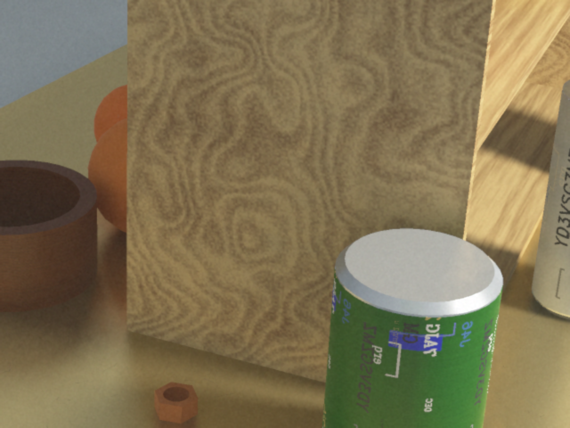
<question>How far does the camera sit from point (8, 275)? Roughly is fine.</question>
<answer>0.76 m</answer>
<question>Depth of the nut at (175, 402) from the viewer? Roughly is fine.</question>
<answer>0.69 m</answer>
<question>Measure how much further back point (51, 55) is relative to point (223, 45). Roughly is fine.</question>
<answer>2.44 m</answer>
